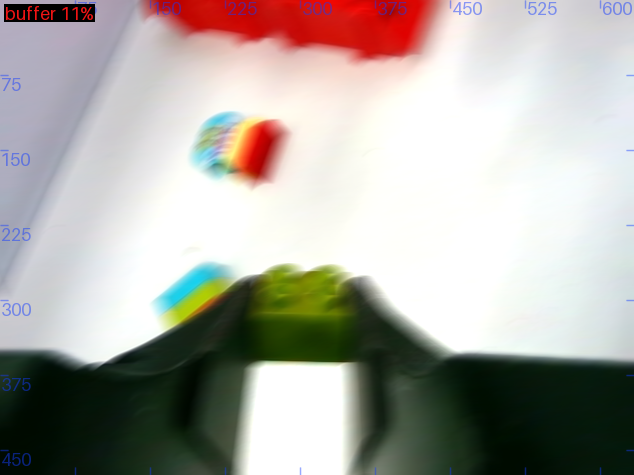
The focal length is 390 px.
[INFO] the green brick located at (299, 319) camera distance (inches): 4.7
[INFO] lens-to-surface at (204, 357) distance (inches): 3.0
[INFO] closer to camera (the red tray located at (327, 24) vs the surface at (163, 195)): red tray located at (327, 24)
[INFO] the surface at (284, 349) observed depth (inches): 4.9
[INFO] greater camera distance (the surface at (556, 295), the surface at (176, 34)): surface at (176, 34)
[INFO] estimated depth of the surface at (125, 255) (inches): 18.5
